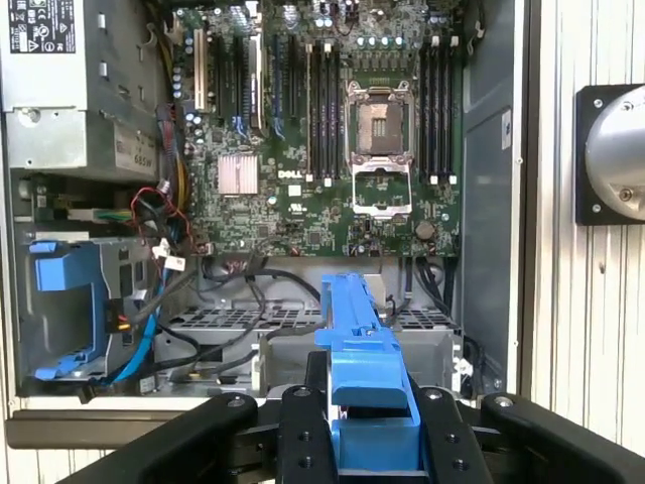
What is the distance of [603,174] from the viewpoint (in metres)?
0.437

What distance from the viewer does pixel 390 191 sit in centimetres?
44.8

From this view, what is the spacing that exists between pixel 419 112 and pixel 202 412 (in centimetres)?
41.6

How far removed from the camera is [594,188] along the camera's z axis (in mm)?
454

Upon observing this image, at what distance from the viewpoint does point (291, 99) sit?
43.3 cm

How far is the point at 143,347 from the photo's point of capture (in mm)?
347

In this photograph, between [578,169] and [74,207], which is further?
[578,169]

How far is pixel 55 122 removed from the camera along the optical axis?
304mm

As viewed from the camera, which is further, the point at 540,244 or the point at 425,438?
the point at 540,244

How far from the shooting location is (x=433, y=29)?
43.2 centimetres

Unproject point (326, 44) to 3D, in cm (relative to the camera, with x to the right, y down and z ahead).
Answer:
(0.2, -21.2, 41.7)

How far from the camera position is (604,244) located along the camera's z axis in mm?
471

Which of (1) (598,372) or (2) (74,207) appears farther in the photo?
(1) (598,372)

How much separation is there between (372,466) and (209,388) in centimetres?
29.2

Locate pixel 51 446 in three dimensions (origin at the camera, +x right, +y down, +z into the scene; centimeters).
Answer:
(-22.3, 16.5, 32.0)

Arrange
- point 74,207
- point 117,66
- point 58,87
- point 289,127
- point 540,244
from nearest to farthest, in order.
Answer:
point 58,87
point 117,66
point 74,207
point 289,127
point 540,244

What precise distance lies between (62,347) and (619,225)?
619 millimetres

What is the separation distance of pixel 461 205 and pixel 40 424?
0.446m

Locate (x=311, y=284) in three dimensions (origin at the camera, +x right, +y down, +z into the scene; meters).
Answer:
(-0.015, 0.048, 0.465)

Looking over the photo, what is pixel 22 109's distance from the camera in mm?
304

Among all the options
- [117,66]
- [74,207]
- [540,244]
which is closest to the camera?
[117,66]

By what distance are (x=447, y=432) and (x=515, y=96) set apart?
0.285 metres
